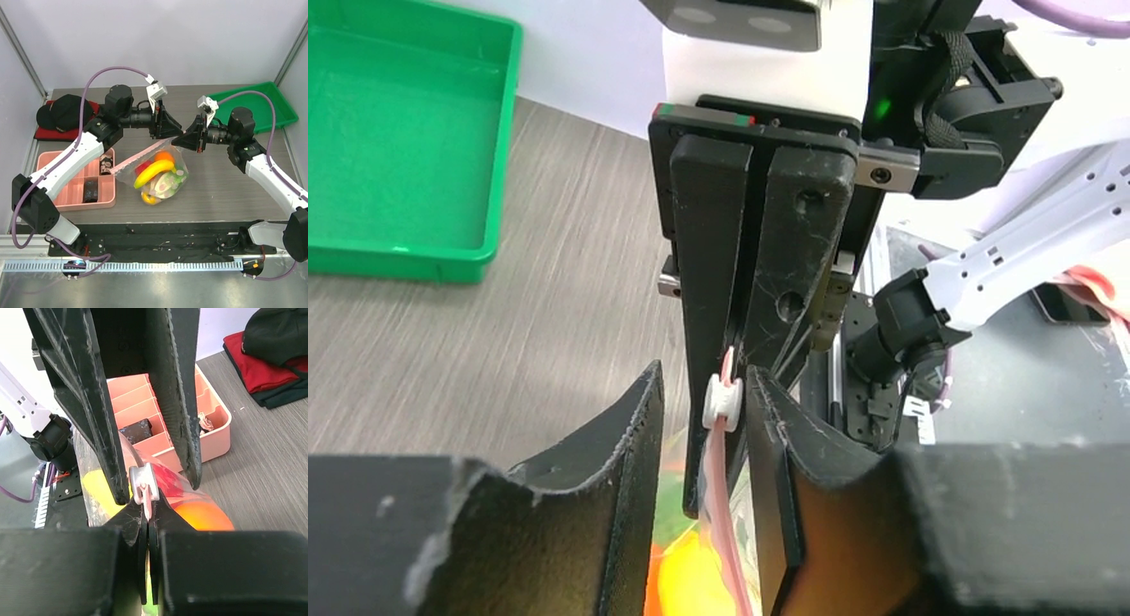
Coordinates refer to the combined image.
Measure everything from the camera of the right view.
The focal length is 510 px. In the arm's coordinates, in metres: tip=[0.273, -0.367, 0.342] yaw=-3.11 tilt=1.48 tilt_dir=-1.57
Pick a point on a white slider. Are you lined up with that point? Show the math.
White slider: at (723, 404)
Going straight down, the gripper lands at: (699, 388)
Error right in the picture ≈ 0.007 m
Error up in the picture ≈ -0.006 m
Picture right, in the arm's axes = (cos(yaw), sin(yaw)) = (cos(-3.11), sin(-3.11)) = (-1.000, -0.032)
Picture up, in the arm's axes = (-sin(yaw), cos(yaw)) = (0.032, -1.000)
Move = error right · picture right + error up · picture up = 0.007 · (-1.000, -0.032) + (-0.006) · (0.032, -1.000) = (-0.007, 0.006) m
Goal = tip + move = (0.273, -0.367) + (-0.007, 0.006) = (0.266, -0.361) m
Length of the move = √((-0.007)² + 0.006²) = 0.009 m
Lined up (within 0.02 m)? 0.009 < 0.02, so yes
